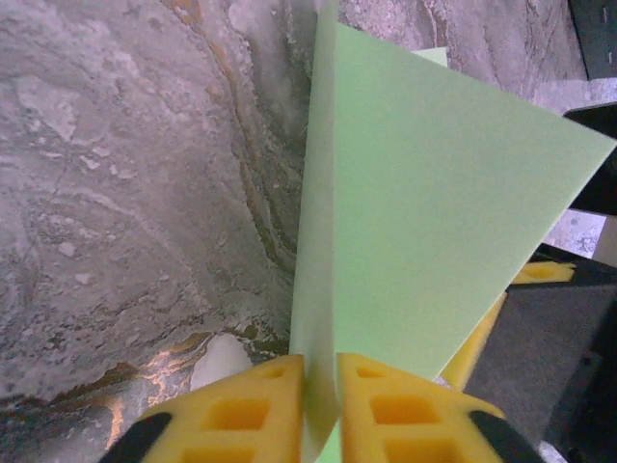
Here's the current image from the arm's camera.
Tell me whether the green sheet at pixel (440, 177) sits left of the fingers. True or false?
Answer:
False
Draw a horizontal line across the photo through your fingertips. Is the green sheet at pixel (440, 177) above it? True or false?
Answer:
True
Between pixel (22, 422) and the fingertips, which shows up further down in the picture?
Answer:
Pixel (22, 422)
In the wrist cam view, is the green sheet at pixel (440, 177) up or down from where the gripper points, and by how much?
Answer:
4.7 centimetres up
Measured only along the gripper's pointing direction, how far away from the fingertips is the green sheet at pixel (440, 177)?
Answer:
Around 1.1 centimetres
